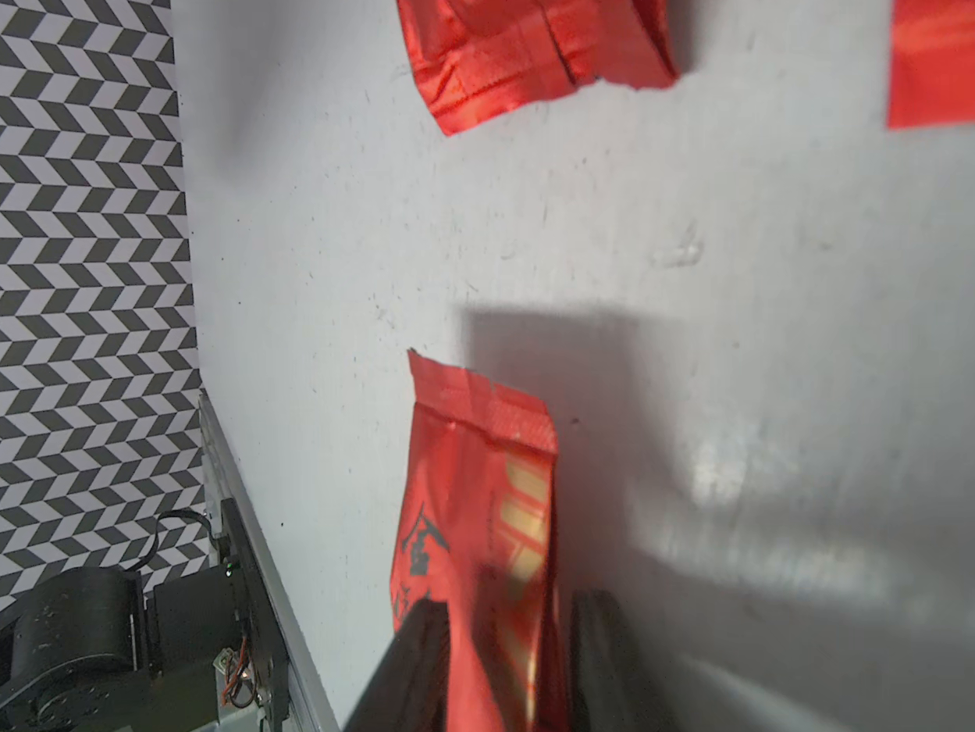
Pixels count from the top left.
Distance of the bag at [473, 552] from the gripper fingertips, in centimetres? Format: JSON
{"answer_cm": 1.4}

